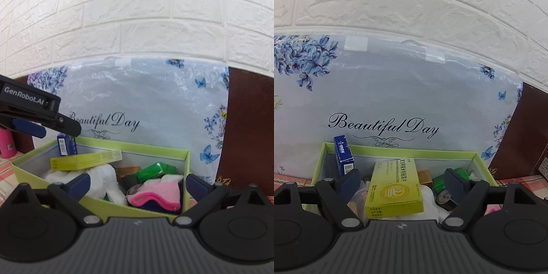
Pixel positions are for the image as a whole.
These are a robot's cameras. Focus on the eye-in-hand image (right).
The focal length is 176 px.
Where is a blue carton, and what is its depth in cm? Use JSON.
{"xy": [344, 158], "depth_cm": 21.9}
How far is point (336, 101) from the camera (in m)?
0.235
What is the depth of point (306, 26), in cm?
19.4
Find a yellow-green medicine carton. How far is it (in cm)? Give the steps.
Pixel: (395, 188)
Endpoints: (367, 191), (420, 184)
Size in pixels = √((420 − 367)² + (191 − 184)²) = 53 px
Actual size ≈ 6.7 cm
Depth = focal length × actual size ÷ size in pixels = 176 × 6.7 ÷ 53 = 22.2 cm
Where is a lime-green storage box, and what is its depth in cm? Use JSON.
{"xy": [402, 152], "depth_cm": 29.1}
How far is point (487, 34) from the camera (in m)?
0.234
